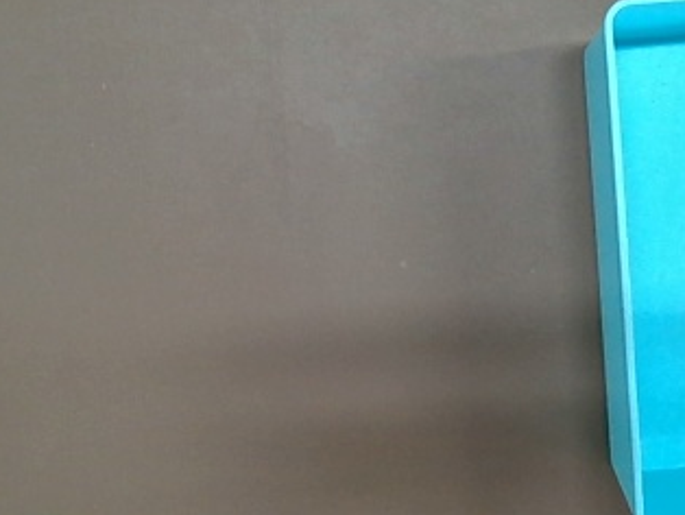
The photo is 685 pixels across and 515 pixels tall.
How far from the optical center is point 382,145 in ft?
1.881

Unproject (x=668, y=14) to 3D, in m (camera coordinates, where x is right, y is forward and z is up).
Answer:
(0.194, 0.489, 0.145)

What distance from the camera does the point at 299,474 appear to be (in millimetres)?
602

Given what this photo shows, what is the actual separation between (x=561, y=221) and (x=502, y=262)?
4.9 centimetres

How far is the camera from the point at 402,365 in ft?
1.932

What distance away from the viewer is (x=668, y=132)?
0.559 metres

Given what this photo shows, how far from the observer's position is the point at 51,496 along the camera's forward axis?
617mm

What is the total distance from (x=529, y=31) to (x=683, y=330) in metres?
0.231

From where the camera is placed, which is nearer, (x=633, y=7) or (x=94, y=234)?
(x=633, y=7)

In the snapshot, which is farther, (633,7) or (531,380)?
(531,380)

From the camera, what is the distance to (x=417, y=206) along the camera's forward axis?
0.576 metres

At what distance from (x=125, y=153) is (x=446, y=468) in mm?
312

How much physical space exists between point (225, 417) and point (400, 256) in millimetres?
168

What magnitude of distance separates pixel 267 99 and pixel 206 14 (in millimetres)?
70

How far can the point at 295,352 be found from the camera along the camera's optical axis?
0.593 meters

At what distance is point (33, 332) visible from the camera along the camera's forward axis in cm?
60.4

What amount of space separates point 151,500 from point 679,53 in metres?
0.480

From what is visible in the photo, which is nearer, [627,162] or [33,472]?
[627,162]

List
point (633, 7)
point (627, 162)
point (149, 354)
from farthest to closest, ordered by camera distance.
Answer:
1. point (149, 354)
2. point (627, 162)
3. point (633, 7)

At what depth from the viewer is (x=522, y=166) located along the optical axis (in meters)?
0.568

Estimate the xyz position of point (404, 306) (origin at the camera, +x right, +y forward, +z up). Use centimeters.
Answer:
(4.4, 58.4, -3.4)

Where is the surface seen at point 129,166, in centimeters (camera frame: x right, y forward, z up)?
(-14.6, 58.6, 6.3)

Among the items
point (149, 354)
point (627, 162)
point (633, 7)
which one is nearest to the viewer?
point (633, 7)
